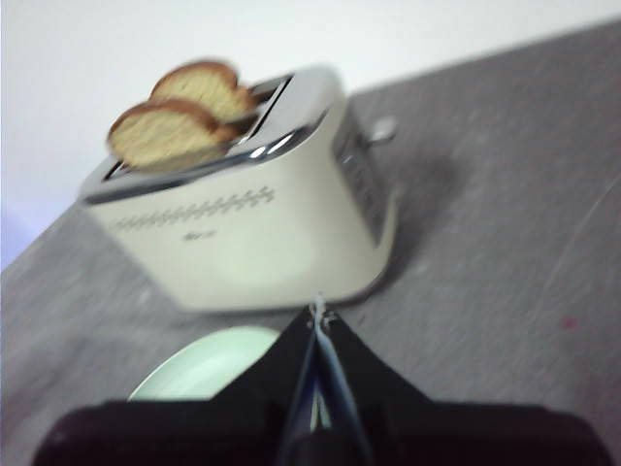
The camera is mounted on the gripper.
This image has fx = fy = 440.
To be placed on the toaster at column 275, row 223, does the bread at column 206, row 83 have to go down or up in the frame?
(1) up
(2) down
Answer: (2)
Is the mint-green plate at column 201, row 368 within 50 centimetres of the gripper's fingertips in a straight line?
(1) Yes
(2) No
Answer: (1)
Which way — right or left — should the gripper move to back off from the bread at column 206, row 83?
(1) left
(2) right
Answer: (2)
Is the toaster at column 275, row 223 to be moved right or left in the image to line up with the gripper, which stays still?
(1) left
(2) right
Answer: (2)
